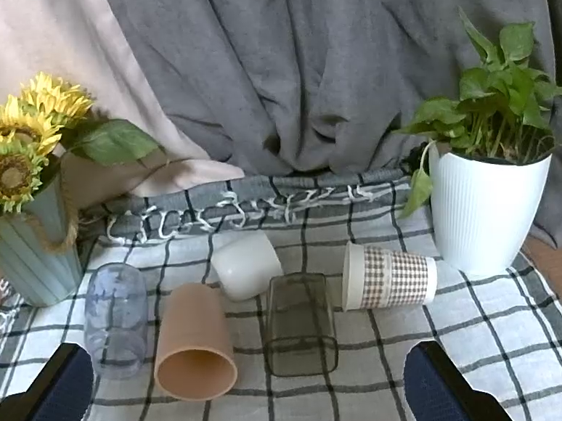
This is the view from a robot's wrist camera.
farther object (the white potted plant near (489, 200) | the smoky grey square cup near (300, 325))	smoky grey square cup
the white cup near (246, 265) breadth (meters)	0.066
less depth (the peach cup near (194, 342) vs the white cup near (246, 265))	peach cup
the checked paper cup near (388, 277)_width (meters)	0.058
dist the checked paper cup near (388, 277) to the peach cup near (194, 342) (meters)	0.195
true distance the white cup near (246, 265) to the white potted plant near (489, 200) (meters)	0.260
